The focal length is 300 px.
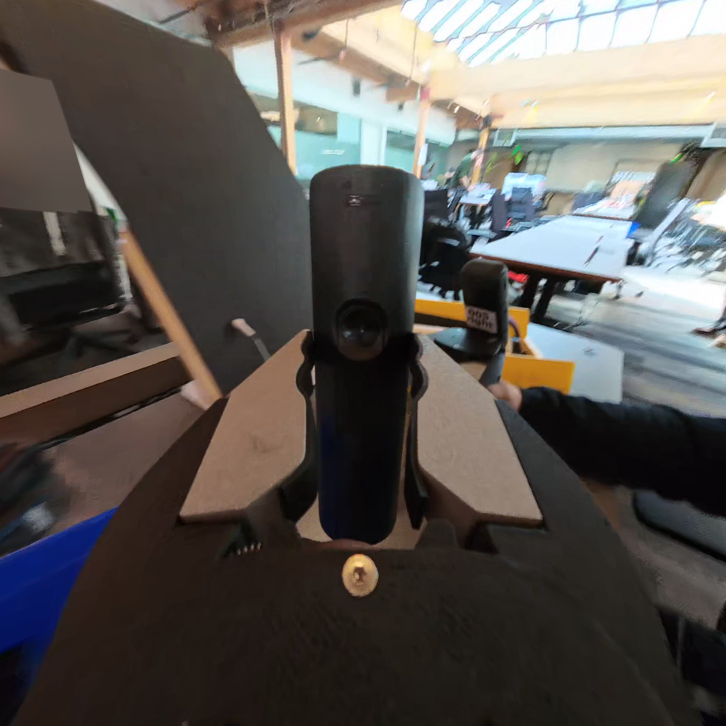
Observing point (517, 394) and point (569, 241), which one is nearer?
point (517, 394)

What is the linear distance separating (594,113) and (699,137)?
60.18 inches

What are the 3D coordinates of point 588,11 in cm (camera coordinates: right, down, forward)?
(314.4, -489.6, 423.9)

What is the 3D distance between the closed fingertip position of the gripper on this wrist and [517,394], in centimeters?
30.6

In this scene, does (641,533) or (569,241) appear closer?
(641,533)

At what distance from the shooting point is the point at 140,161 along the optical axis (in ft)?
1.02

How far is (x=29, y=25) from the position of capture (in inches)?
10.70

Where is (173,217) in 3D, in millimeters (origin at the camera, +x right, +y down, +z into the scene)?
(-201, -154, 323)

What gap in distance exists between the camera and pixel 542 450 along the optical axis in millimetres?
76

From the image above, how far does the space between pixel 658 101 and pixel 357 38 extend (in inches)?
186.43

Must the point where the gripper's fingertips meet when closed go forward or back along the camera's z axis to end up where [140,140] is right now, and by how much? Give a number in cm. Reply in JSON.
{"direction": "forward", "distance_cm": 16.6}

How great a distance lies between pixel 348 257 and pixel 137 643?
10.9cm

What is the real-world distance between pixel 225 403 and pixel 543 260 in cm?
202.9

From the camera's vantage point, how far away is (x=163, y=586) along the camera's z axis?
5.1cm

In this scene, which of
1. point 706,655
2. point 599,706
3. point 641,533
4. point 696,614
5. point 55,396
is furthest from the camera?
point 641,533

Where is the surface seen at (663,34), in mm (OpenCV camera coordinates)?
(4128, -4507, 4180)

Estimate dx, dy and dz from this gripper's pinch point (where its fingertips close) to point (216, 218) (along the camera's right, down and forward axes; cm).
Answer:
(-17.4, -15.7, 21.2)

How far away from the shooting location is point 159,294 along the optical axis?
0.30 m

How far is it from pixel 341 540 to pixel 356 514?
0.067ft

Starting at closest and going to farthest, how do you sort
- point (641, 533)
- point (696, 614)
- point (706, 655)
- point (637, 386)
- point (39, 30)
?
point (39, 30) → point (706, 655) → point (696, 614) → point (641, 533) → point (637, 386)

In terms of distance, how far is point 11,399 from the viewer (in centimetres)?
45.3

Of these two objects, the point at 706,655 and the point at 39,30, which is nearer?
the point at 39,30

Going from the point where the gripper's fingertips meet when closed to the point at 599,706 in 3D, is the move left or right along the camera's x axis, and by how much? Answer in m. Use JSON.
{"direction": "right", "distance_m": 0.030}

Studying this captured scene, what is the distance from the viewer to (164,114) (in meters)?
0.35

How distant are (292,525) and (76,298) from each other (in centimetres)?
202.3

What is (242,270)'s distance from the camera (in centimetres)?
37.5

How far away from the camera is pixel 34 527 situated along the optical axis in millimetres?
285
